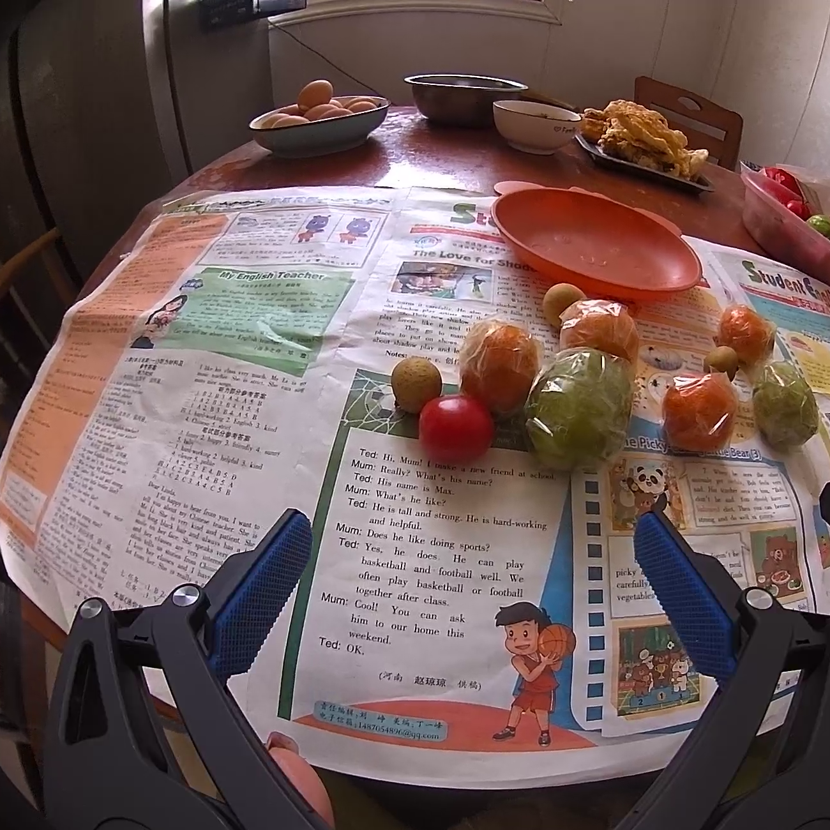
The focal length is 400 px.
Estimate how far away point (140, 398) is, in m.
0.163
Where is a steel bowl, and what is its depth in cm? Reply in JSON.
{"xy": [447, 99], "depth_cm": 42.1}
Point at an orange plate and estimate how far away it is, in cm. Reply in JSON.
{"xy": [590, 240], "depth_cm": 28.1}
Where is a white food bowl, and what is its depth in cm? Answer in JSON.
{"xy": [533, 128], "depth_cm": 37.5}
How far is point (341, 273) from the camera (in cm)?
23.4
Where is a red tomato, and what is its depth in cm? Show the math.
Location: (455, 424)
Endpoints: (419, 429), (493, 429)
Apparent size = 493 - 419 = 74 px
True size: about 2.9 cm
Distance from the camera = focal length * true size / apparent size = 400 * 2.9 / 74 = 15.7 cm
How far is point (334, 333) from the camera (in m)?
0.200
